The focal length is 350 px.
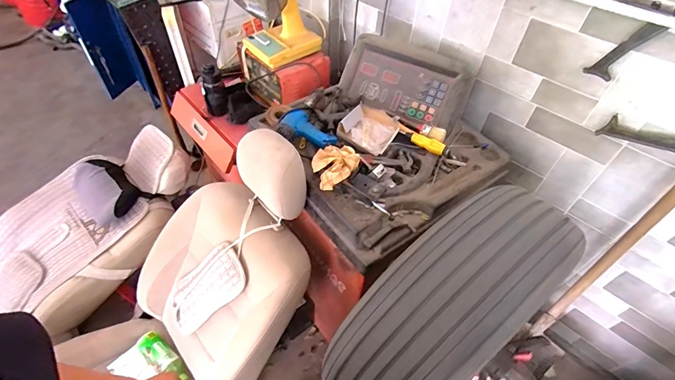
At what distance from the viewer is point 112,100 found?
2336mm

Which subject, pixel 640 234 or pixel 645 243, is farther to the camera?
pixel 645 243

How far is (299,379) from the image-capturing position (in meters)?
1.370

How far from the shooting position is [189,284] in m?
1.020

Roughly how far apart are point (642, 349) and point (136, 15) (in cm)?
236.4

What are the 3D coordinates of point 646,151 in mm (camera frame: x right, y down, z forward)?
(808, -102, 920)

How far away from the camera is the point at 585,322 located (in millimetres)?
1318

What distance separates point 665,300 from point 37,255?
7.144 feet

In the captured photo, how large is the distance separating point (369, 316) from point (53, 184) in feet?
4.841

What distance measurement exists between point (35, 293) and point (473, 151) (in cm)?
155.1

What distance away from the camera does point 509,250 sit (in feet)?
1.951

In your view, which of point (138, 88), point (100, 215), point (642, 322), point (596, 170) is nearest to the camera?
point (596, 170)

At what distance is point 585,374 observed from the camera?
1383 millimetres

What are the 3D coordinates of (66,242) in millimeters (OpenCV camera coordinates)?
(-1045, 201, 1359)

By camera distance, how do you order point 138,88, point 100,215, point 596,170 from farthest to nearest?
1. point 138,88
2. point 100,215
3. point 596,170

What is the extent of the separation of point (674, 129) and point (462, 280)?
0.728 metres

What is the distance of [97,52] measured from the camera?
84.26 inches

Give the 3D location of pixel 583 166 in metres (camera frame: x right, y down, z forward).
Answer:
(0.731, -0.069, 1.048)

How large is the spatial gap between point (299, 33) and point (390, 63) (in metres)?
0.391

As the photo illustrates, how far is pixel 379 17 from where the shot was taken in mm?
1247

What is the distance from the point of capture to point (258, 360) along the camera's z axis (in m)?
0.919

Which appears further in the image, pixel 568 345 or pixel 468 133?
pixel 568 345

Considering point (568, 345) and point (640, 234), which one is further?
point (568, 345)
